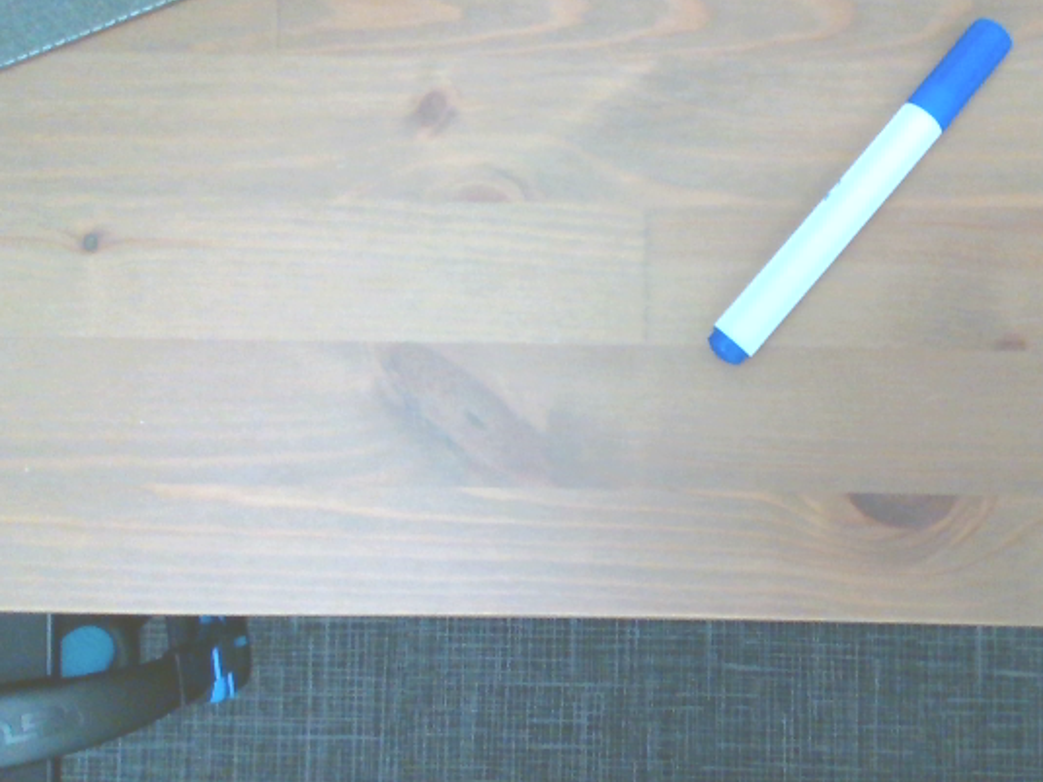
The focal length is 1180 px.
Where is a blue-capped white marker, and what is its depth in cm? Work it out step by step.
Position in the image: (977, 55)
Endpoints: (720, 355), (1001, 28)
Apparent size = √((1001 − 720)² + (355 − 28)²) = 431 px
Physical size ≈ 13.0 cm
Distance from the camera = focal length × physical size / apparent size = 1180 × 13.0 / 431 = 35.6 cm
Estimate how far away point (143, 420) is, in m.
0.372
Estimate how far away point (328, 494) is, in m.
0.371
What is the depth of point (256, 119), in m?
0.376
